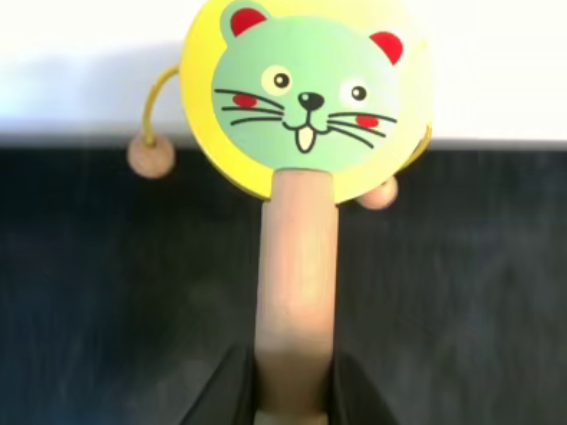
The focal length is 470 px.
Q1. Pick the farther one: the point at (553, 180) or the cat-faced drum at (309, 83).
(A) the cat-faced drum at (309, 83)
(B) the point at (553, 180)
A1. (B) the point at (553, 180)

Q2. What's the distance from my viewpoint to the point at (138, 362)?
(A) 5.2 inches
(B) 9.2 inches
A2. (B) 9.2 inches

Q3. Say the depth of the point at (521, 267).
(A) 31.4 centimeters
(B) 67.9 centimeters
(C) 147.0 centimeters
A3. (A) 31.4 centimeters

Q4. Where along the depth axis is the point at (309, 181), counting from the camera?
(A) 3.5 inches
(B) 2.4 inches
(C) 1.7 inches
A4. (A) 3.5 inches

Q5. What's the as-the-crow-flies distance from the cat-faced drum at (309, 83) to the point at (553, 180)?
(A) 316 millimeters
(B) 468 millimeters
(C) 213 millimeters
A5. (A) 316 millimeters

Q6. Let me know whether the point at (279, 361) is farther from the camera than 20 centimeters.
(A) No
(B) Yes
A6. (A) No

